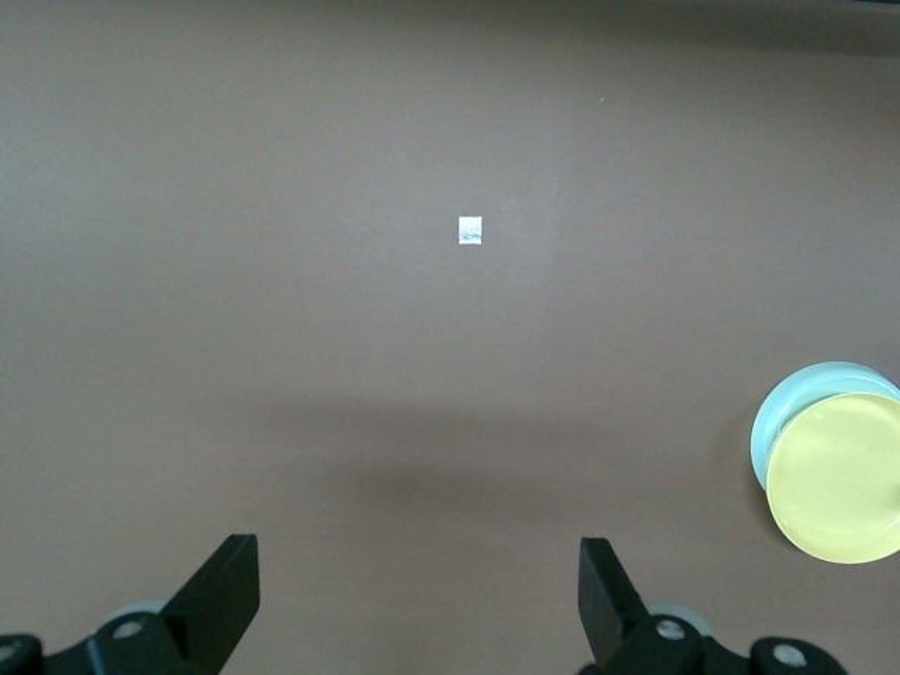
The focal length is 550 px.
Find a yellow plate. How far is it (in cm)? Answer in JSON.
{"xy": [833, 481], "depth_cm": 58.1}
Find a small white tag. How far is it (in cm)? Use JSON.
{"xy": [470, 224], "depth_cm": 58.6}
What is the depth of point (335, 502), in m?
0.61
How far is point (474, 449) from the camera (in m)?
0.60
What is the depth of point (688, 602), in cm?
61.8
